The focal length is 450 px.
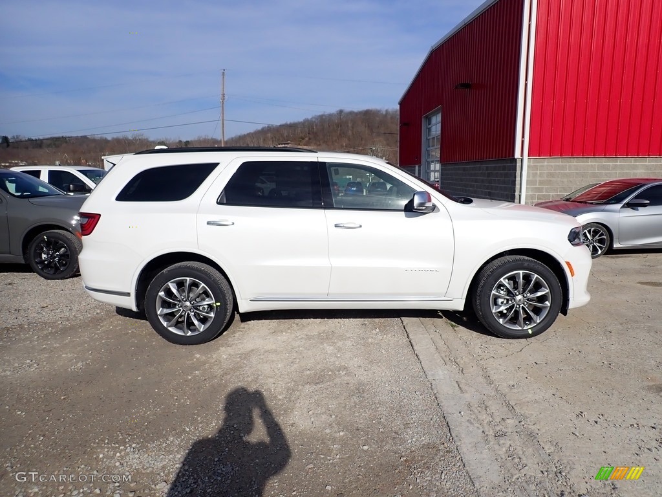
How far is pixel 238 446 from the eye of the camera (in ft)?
9.30

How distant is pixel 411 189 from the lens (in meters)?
4.35

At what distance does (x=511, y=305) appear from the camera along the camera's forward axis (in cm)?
433

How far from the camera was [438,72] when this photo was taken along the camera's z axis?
696 inches

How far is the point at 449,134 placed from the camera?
1631 cm

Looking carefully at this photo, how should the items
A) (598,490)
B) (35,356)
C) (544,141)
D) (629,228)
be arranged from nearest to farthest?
(598,490), (35,356), (629,228), (544,141)

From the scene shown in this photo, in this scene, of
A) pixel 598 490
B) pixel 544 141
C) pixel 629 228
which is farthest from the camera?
pixel 544 141

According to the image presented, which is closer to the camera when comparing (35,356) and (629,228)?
(35,356)

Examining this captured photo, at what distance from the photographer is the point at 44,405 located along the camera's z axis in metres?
3.34

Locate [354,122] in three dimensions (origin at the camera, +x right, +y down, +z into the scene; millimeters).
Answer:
(3563, -18987, 68500)

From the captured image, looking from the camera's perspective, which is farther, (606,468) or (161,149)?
(161,149)

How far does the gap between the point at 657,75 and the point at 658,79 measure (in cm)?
11

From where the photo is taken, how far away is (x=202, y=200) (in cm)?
430

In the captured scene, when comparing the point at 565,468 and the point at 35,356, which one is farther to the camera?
the point at 35,356

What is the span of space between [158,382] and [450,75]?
15.5 meters

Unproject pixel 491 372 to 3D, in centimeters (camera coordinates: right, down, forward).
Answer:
(132, 102, 373)

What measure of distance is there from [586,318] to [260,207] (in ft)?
12.1

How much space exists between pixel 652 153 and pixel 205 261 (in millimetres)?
11488

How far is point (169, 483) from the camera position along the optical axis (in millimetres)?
2518

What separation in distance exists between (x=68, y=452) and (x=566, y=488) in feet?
9.49

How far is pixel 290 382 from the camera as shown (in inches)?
143

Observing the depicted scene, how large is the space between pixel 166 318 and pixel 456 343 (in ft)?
9.09

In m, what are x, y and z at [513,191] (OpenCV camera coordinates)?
(4.57, -1.42, 11.36)
